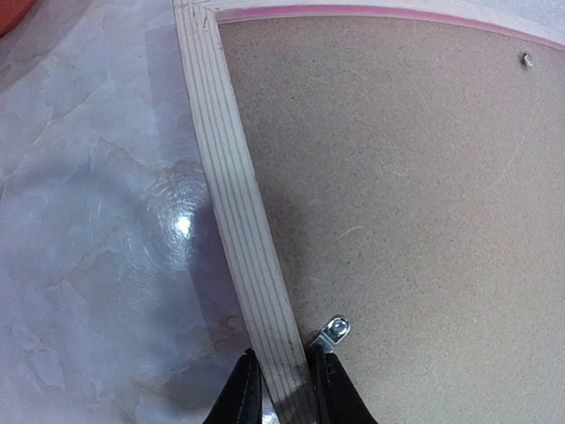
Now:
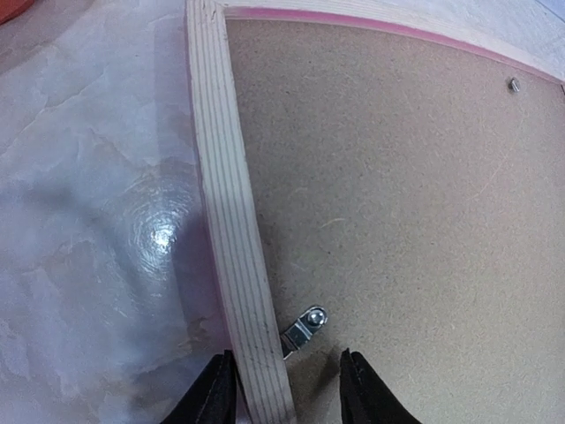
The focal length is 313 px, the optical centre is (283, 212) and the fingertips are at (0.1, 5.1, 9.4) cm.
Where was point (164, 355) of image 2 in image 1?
[196, 355]
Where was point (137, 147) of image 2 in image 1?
[150, 151]
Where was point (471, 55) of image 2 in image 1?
[481, 32]
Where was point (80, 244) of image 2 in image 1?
[103, 254]
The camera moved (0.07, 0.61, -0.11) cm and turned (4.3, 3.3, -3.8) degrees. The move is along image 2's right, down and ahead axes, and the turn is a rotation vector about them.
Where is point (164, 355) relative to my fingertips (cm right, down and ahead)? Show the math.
In image 1: (196, 355)
Lens distortion: too large to triangulate
Estimated depth ≈ 9.4 cm
Right of the camera ≈ -4.1 cm
Down from the camera ≈ 4.9 cm
Offset = (right, down, depth) - fingertips = (-4.1, 4.9, 9.4) - (0.1, 5.1, 9.4) = (-4.2, -0.2, 0.0) cm
If I closed now, would that point be between the fingertips? maybe
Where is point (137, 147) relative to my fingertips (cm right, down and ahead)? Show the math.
In image 1: (150, 151)
Lens distortion: significant, but it mostly cancels in the depth
With the camera's turn undone = (150, 151) rotated by (-4.3, -3.3, 3.8) degrees = (134, 164)
Disparity in y = 164 - 147 = 17 px
Pixels from centre = 164 - 212 = -48 px
Depth = (focal length · move down - pixels from centre · move ahead) / disparity = (313 · 0.61 - (-48) · (-0.11)) / 17 = (190.93 - 5.28) / 17 = 185.65 / 17 = 10.9 cm
Right of the camera ≈ -5.6 cm
Down from the camera ≈ -2.5 cm
Offset = (right, down, depth) - fingertips = (-5.6, -2.5, 10.9) - (0.1, 5.1, 9.4) = (-5.7, -7.6, 1.5) cm
If I closed now, would that point be between the fingertips? no
